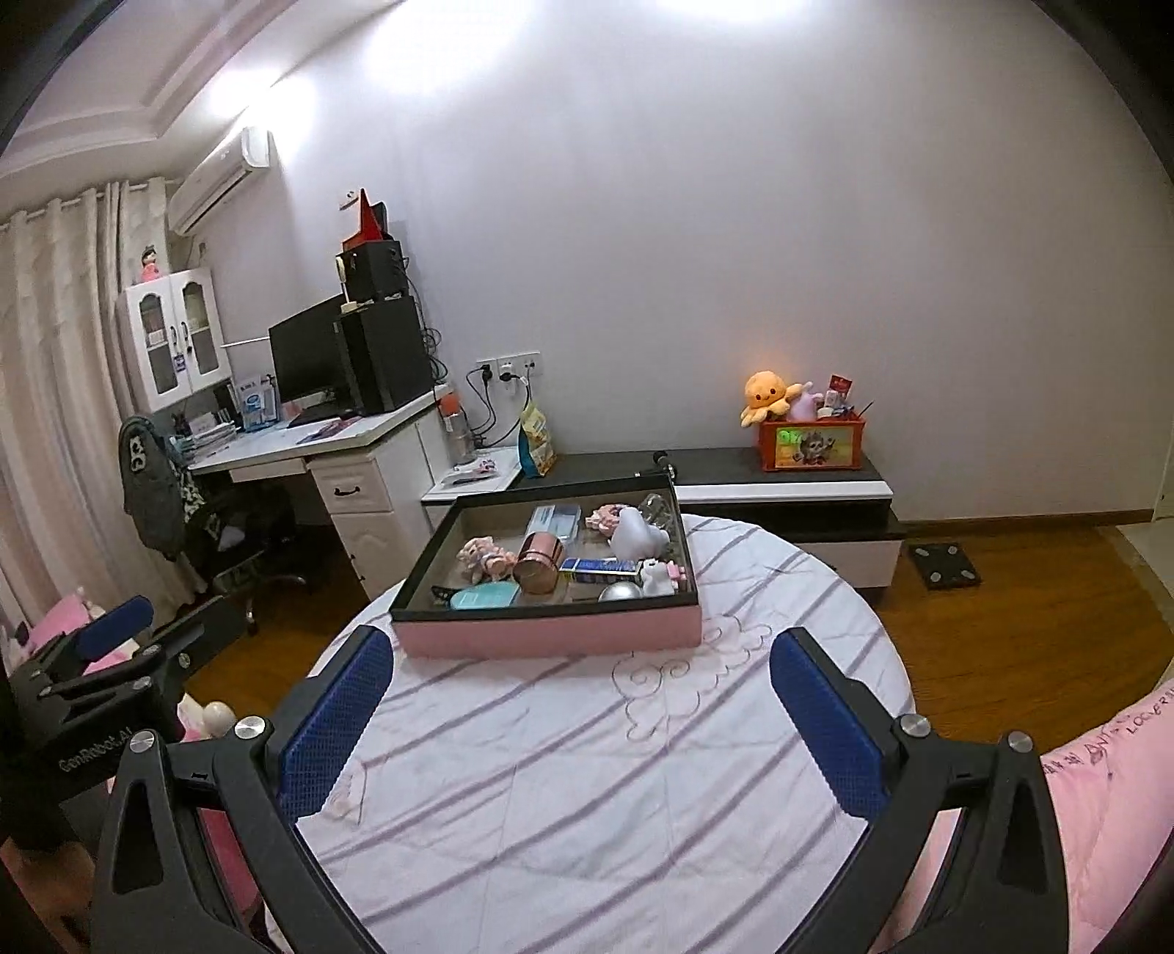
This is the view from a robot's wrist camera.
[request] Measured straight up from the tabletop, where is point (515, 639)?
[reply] Its height is 2.3 centimeters.
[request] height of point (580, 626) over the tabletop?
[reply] Its height is 3.5 centimeters.
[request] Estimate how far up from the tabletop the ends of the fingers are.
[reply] I'd estimate 20.2 centimeters.
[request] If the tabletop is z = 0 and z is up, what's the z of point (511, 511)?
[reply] It's 3.1 centimeters up.
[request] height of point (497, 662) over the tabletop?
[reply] Its height is 0.0 centimeters.
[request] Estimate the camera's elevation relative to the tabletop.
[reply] It's 29.3 centimeters up.
